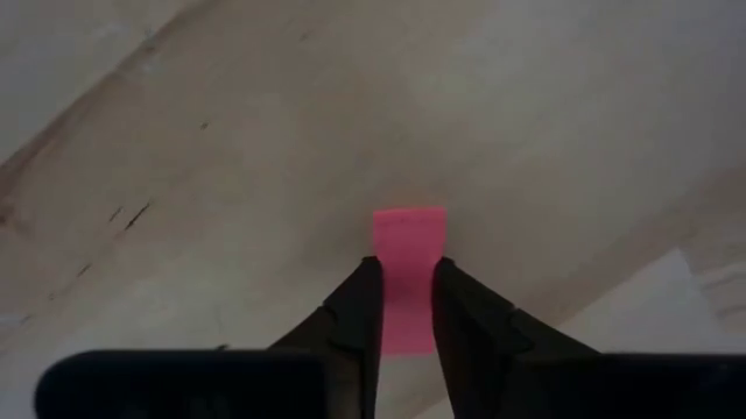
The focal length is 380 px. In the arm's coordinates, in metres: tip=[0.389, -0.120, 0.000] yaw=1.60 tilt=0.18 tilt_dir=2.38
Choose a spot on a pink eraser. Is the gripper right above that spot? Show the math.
Pink eraser: at (408, 228)
Going straight down, the gripper lands at: (410, 278)
Offset right in the image: about -0.002 m
Offset up in the image: about 0.015 m
Image right, in the arm's axes = (cos(yaw), sin(yaw)) = (cos(1.60), sin(1.60)) = (-0.029, 1.000)
Image up, in the arm's axes = (-sin(yaw), cos(yaw)) = (-1.000, -0.029)
Move = offset right * image right + offset up * image up = -0.002 * (-0.029, 1.000) + 0.015 * (-1.000, -0.029) = (-0.015, -0.002) m
New position = tip + move = (0.389, -0.120) + (-0.015, -0.002) = (0.374, -0.122) m
Distance to move = sqrt((-0.015)^2 + (-0.002)^2) = 0.015 m
Lined up (within 0.02 m)? 0.015 < 0.02, so yes
